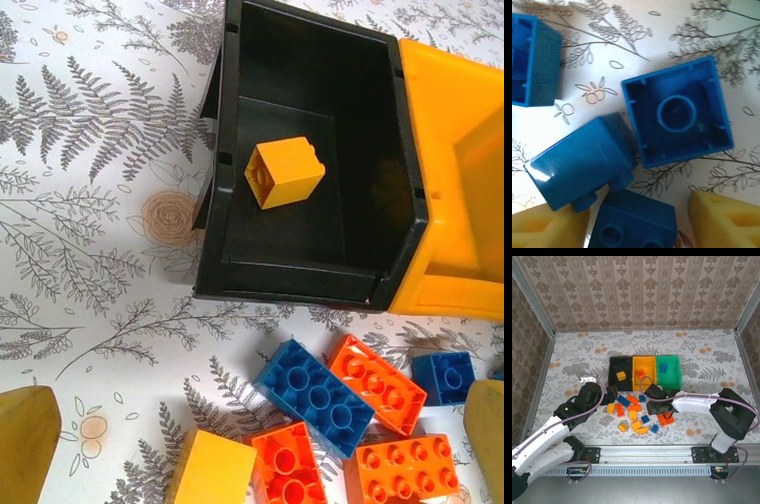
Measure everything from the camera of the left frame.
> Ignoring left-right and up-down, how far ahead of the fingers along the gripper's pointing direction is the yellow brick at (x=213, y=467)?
Something like 5.9 cm.
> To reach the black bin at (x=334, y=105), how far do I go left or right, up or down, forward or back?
6.1 cm to the right, 3.6 cm up and 27.2 cm forward to get there.
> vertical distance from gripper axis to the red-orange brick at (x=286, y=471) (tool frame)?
Shift 12.2 cm down to line up.
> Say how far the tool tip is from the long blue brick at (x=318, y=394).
It measures 15.2 cm.
